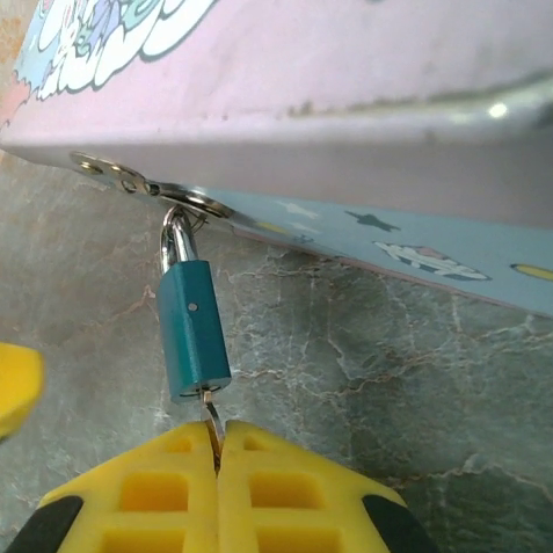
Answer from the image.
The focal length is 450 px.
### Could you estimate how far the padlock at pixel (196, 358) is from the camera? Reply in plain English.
I'd say 85 millimeters.

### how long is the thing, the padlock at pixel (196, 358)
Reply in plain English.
Estimated 40 millimeters.

